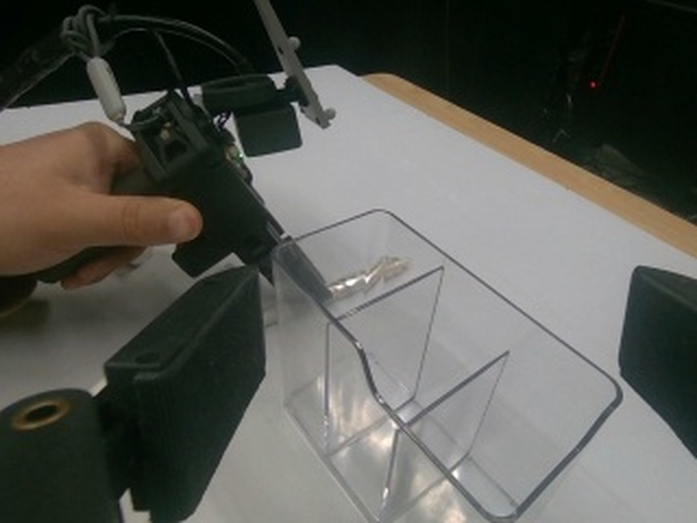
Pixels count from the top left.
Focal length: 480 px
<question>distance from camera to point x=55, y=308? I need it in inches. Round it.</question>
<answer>Measured from the camera, point x=55, y=308 is 12 in away.</answer>
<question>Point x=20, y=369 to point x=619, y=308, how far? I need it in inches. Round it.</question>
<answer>As the crow flies, point x=20, y=369 to point x=619, y=308 is 15 in.</answer>
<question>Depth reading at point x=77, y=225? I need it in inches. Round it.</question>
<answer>The distance between the lens and point x=77, y=225 is 9 in.</answer>
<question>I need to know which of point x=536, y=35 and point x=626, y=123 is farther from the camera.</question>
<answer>Comparing how far point x=536, y=35 and point x=626, y=123 are from the camera, the farther is point x=626, y=123.</answer>
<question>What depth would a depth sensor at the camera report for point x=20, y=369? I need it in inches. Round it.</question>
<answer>The distance from the camera to point x=20, y=369 comes out to 10 in.</answer>
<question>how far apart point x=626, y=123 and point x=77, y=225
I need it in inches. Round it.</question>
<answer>The vector from point x=626, y=123 to point x=77, y=225 has a length of 83 in.</answer>
